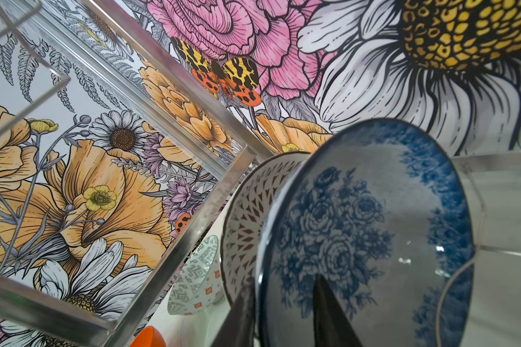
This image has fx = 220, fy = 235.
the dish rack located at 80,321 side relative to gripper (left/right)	left
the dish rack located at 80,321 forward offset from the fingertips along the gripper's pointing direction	0.6in
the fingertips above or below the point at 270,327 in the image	above
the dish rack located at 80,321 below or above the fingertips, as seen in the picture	below
